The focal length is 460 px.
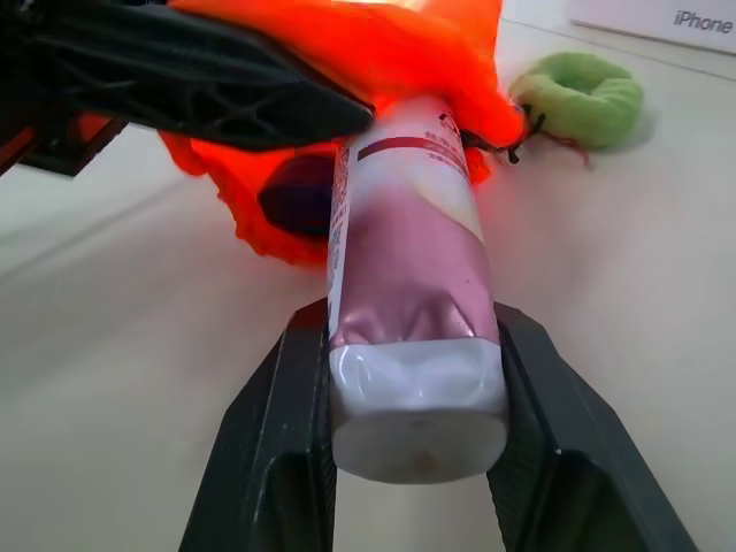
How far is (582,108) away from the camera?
0.202 metres

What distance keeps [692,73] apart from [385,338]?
10.43 inches

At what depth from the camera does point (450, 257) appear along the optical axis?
0.250 ft

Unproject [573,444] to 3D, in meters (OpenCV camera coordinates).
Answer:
(0.027, 0.021, 0.057)

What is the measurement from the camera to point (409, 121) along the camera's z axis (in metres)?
0.103

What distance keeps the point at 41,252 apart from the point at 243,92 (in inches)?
7.03

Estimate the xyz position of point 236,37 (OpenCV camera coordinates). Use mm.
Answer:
(-24, -46, 87)

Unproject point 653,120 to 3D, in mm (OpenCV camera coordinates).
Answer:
(138, -73, 212)

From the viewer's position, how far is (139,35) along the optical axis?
87 millimetres

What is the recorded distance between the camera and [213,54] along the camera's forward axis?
0.088 meters

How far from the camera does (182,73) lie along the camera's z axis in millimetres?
88

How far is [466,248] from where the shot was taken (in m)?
0.080

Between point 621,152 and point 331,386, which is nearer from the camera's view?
point 331,386

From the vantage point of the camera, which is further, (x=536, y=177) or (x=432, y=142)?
(x=536, y=177)

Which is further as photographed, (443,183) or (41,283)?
(41,283)

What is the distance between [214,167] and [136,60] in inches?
2.45

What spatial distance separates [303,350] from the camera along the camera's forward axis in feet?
0.232

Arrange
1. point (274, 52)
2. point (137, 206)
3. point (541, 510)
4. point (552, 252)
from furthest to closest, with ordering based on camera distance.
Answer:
1. point (137, 206)
2. point (552, 252)
3. point (274, 52)
4. point (541, 510)

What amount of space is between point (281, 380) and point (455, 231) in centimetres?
4.0

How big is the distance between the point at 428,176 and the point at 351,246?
23 millimetres

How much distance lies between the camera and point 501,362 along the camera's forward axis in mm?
70

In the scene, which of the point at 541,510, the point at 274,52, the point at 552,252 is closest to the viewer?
the point at 541,510

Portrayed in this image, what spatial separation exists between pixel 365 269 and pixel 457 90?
0.064 m
